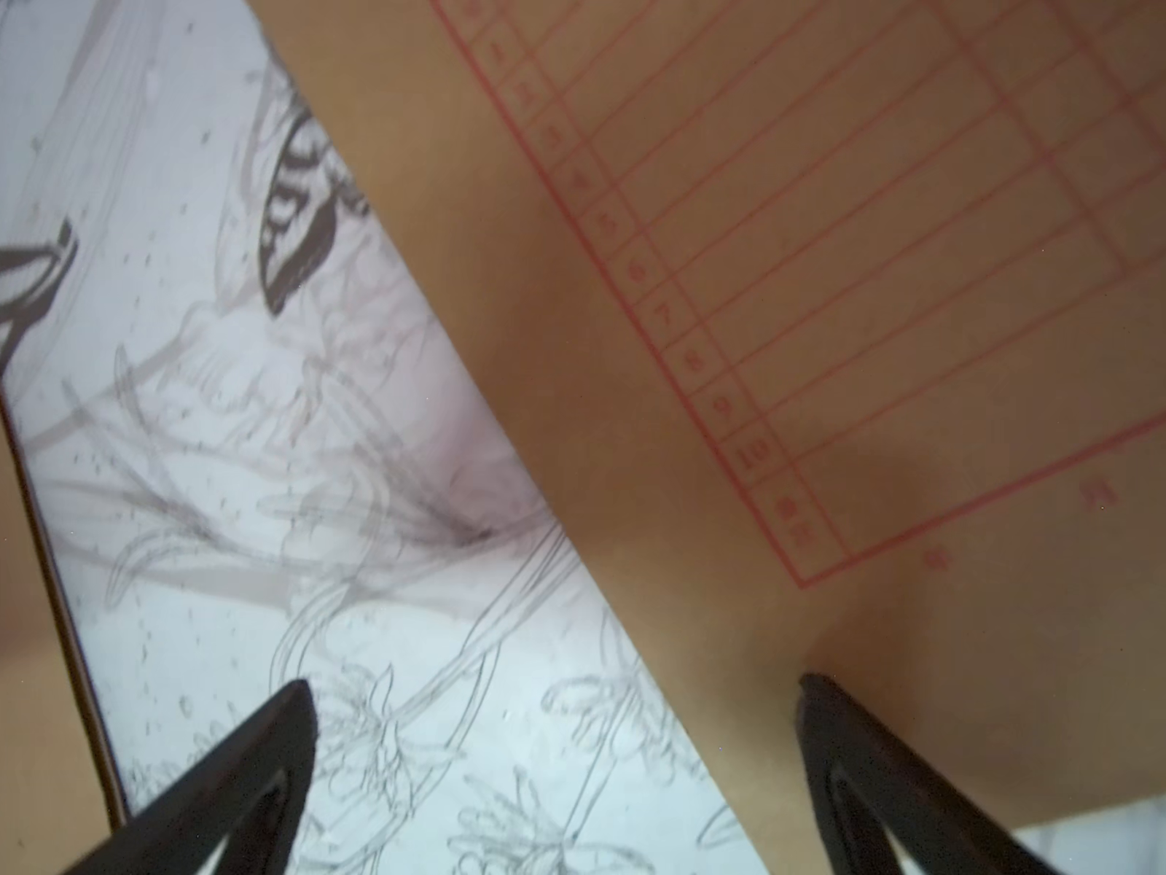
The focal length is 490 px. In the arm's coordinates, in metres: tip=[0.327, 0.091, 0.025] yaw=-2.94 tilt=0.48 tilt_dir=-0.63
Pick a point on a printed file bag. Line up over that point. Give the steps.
Printed file bag: at (701, 378)
Where the gripper would land: (584, 656)
Error right in the picture ≈ 0.023 m
Error up in the picture ≈ 0.060 m
Picture right, in the arm's axes = (cos(yaw), sin(yaw)) = (cos(-2.94), sin(-2.94)) = (-0.980, -0.200)
Picture up, in the arm's axes = (-sin(yaw), cos(yaw)) = (0.200, -0.980)
Move = error right * picture right + error up * picture up = 0.023 * (-0.980, -0.200) + 0.060 * (0.200, -0.980) = (-0.011, -0.063) m
Target = tip + move = (0.327, 0.091) + (-0.011, -0.063) = (0.316, 0.028) m
Distance to move = sqrt((-0.011)^2 + (-0.063)^2) = 0.064 m
Lined up before the move (within 0.02 m)? 0.064 >= 0.02, so no
